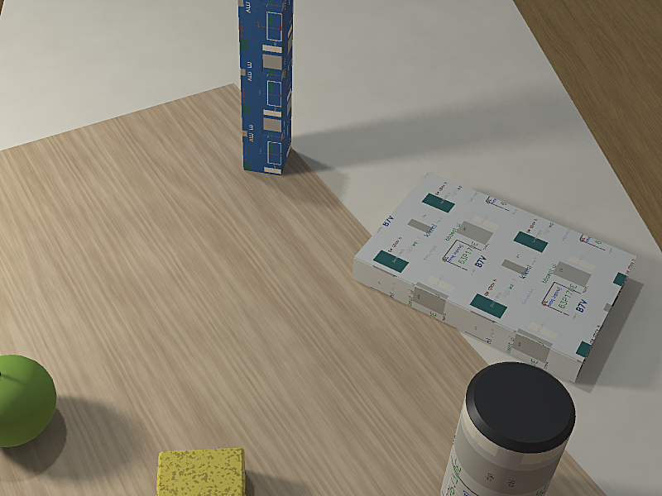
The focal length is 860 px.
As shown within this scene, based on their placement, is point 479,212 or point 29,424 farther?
point 479,212

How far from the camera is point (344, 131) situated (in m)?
0.902

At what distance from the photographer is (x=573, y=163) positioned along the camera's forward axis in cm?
88.2

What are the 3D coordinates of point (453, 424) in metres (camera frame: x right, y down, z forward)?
(0.092, 0.133, 0.648)

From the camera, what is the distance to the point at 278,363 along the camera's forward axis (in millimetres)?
681

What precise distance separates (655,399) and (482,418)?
0.771ft

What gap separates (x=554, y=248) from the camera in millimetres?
751

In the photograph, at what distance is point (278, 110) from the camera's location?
0.791 m

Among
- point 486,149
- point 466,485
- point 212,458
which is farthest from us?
point 486,149

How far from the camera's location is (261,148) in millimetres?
826

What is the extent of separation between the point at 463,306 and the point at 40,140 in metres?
0.462

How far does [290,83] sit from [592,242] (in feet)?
1.027

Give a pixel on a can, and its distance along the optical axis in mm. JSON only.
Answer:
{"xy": [509, 433], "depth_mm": 500}

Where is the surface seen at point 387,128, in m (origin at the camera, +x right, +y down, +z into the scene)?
(0.060, -0.126, 0.910)

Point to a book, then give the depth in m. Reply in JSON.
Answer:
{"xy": [496, 273], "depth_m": 0.727}

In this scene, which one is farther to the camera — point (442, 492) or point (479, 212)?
point (479, 212)

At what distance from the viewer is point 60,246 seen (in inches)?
30.02

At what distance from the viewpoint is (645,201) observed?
1893 millimetres

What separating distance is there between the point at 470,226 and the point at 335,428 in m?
0.232
